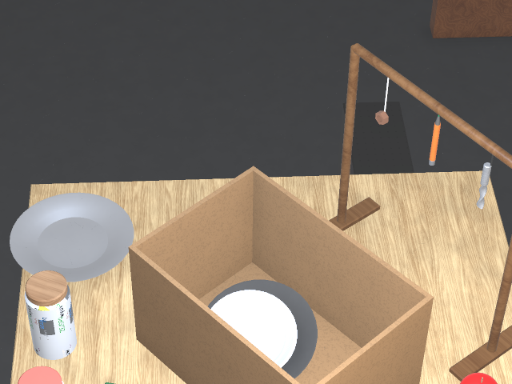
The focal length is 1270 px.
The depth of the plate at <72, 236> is 2.2 metres.
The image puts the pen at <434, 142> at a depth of 1.9 metres.
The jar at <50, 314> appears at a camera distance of 1.9 metres.
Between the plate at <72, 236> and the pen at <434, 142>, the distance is 0.7 metres.
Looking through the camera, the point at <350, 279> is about 2.0 metres away.
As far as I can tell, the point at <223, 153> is 3.7 metres from the camera.
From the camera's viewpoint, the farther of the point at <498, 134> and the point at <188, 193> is the point at <498, 134>.
